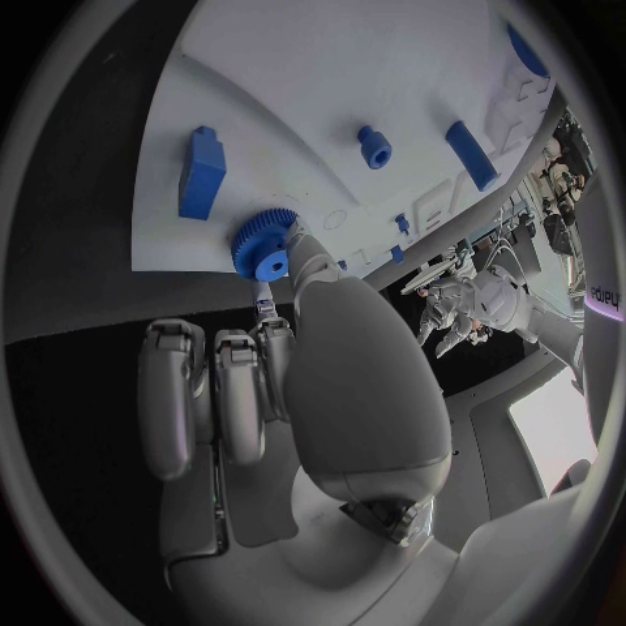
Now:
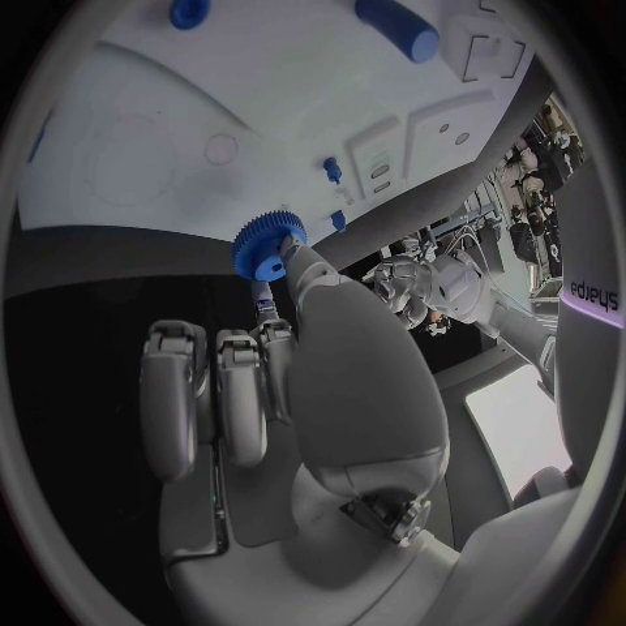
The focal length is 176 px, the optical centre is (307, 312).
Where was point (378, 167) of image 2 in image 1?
[433, 213]
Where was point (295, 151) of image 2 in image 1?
[379, 214]
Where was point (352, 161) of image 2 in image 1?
[415, 213]
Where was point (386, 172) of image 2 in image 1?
[438, 215]
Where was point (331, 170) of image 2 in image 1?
[402, 224]
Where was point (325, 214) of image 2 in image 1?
[386, 249]
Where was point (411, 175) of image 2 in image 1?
[456, 211]
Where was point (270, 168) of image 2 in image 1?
[360, 227]
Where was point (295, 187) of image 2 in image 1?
[372, 236]
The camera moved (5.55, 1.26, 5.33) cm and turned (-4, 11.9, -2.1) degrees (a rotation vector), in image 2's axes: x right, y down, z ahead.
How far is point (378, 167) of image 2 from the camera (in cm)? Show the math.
In image 1: (433, 213)
Lens distortion: too large to triangulate
Depth ≈ 16.4 cm
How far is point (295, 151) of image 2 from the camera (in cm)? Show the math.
In image 1: (379, 214)
Lens distortion: too large to triangulate
Depth ≈ 12.4 cm
